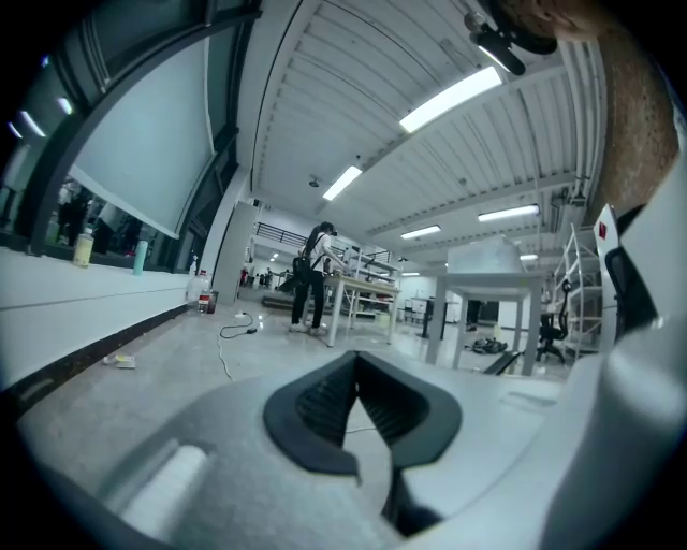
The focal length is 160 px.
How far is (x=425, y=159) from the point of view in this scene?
2073 mm

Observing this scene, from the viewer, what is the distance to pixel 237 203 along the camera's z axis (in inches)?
93.41

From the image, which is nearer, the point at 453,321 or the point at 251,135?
the point at 251,135

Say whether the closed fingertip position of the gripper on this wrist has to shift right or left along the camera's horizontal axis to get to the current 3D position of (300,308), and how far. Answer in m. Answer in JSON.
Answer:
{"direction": "left", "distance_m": 0.624}

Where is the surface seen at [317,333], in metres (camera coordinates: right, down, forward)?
(-0.387, 0.736, 1.869)

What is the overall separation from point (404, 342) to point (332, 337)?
120.7 centimetres

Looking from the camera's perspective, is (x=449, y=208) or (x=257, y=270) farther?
(x=257, y=270)

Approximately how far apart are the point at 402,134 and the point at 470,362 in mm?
2933

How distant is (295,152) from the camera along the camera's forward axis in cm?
231.3

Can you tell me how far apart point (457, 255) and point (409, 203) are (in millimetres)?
2706

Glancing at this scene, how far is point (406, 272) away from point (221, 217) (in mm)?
4373

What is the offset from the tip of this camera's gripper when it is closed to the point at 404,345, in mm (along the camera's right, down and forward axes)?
(712, 902, 1856)

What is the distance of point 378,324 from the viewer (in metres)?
3.424

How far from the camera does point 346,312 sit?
4249 millimetres

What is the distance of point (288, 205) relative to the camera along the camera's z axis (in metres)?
4.014

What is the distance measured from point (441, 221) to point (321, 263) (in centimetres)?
330.5

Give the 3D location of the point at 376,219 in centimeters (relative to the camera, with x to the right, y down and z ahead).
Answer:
(72.0, -141.7, 417.7)

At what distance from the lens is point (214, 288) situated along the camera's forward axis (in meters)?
2.127

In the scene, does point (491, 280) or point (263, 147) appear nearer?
point (491, 280)

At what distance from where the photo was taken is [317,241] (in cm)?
187.2

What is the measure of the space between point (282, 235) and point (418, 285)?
4.228m

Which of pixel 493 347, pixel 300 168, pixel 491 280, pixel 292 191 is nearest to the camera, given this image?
pixel 491 280

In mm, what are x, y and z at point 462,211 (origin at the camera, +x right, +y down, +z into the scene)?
(2459, -1346, 2999)

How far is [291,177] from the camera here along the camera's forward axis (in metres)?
2.982

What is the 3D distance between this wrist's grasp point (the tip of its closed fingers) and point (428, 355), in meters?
0.876

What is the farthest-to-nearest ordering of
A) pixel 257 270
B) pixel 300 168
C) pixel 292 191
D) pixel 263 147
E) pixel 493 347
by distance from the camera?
pixel 257 270, pixel 292 191, pixel 300 168, pixel 263 147, pixel 493 347

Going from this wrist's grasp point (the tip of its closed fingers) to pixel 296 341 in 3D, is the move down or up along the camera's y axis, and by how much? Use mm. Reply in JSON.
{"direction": "down", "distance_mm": 621}
